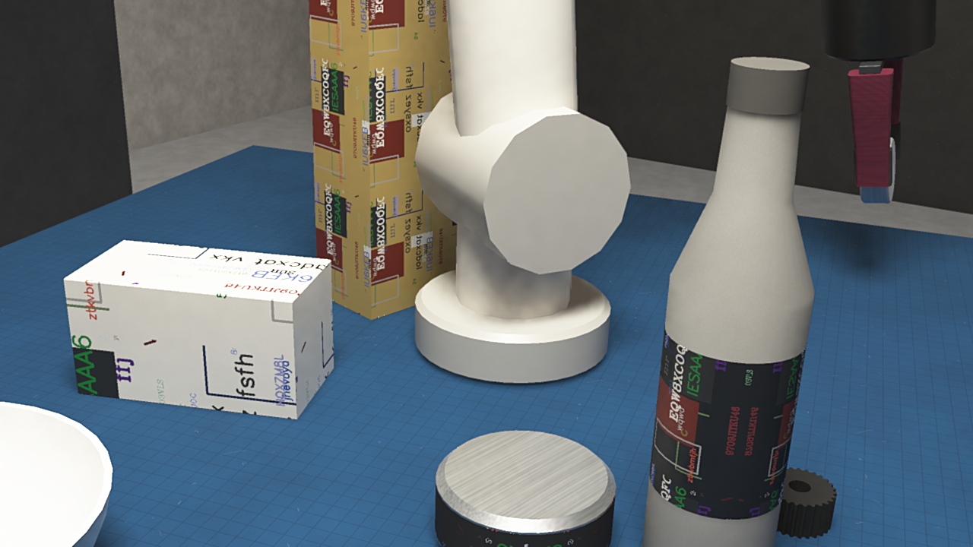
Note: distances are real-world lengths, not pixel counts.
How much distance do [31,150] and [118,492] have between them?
705mm

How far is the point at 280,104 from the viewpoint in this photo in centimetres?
412.5

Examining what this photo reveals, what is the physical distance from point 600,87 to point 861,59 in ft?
9.674

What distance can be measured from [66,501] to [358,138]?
315 mm

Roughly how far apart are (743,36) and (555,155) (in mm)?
2918

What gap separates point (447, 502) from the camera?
1.518 ft

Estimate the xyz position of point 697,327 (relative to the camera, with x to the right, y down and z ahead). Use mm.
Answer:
(86, 22, 419)

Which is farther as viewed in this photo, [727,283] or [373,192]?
[373,192]

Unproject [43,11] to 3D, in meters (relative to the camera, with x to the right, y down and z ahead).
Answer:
(-0.472, -0.280, 1.089)

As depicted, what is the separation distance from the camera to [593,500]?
0.461 m

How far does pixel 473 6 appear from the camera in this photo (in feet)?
1.903

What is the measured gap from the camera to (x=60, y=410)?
23.30 inches

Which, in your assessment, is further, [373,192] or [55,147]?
[55,147]

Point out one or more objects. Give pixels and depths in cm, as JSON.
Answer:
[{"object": "box", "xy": [202, 327], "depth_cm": 57.9}, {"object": "can", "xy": [524, 493], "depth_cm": 46.5}]

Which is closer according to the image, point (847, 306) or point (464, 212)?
point (464, 212)

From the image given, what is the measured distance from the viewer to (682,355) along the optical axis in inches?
16.89

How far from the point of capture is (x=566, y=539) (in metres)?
0.449

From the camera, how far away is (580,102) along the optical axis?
3679mm
